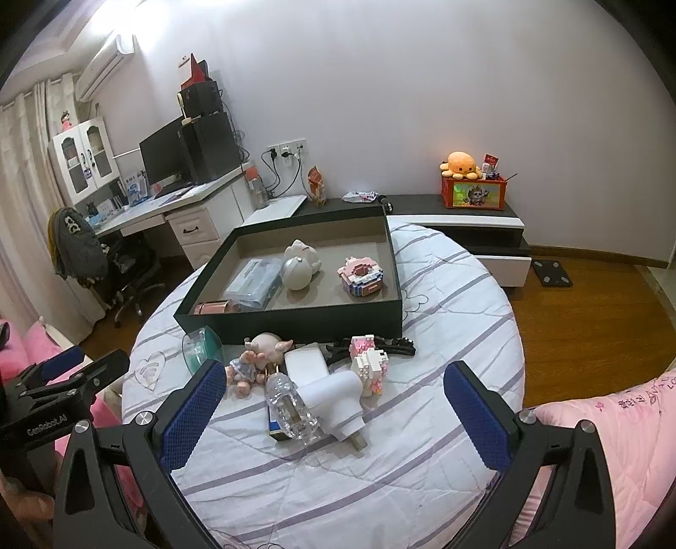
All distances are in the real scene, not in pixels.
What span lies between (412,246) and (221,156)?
1.30 m

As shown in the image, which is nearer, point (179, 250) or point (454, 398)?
point (454, 398)

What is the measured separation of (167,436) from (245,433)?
0.614 ft

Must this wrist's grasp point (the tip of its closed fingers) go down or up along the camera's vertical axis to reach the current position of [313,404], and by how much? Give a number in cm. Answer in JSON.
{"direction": "down", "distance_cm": 5.0}

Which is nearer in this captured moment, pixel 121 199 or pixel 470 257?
pixel 470 257

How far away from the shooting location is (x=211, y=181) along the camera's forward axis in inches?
47.68

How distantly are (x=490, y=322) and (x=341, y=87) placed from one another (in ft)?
4.50

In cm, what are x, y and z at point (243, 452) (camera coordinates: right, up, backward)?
(-8.4, -15.2, -20.0)

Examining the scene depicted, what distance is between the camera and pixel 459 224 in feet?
3.48

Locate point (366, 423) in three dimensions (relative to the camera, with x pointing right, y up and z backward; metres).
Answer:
(0.029, -0.118, -0.208)

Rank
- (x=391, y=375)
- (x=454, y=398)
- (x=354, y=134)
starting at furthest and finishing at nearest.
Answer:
(x=354, y=134), (x=391, y=375), (x=454, y=398)

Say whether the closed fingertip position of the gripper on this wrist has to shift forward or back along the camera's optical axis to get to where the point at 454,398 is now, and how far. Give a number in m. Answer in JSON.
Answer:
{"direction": "back", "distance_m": 0.036}

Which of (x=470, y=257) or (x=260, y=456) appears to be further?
(x=470, y=257)

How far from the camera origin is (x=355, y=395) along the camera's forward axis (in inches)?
7.98

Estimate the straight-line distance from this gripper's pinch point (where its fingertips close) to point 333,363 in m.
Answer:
0.14

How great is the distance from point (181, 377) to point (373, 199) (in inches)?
50.55

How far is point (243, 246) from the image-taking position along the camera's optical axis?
48.1 centimetres

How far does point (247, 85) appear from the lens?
1.11m

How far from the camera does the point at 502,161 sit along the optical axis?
111.1cm

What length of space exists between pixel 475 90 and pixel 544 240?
106.9 cm

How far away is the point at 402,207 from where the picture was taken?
125.3 cm

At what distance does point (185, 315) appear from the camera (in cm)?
28.8

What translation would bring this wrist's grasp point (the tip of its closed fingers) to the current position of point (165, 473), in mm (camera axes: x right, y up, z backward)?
(-44, -10, 86)

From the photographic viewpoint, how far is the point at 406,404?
0.701 ft

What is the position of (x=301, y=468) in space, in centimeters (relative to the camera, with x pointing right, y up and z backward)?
(-2.8, -15.2, -18.3)

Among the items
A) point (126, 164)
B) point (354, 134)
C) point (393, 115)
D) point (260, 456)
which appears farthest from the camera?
point (126, 164)

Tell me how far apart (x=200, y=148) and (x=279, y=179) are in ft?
1.79
